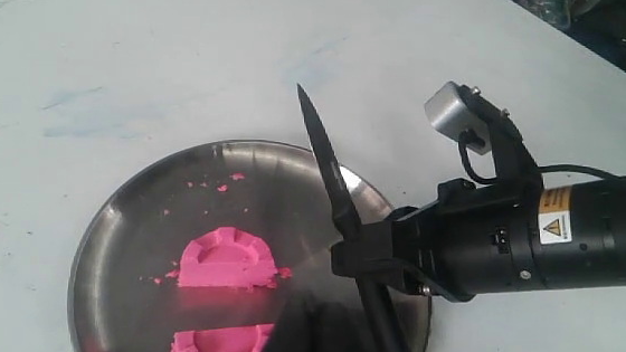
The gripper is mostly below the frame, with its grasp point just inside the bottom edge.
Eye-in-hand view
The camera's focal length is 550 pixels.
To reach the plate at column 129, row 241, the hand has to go left.
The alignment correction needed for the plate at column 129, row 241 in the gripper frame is 13.6cm left and 10.9cm down.
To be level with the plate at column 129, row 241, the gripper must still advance 28.0cm.
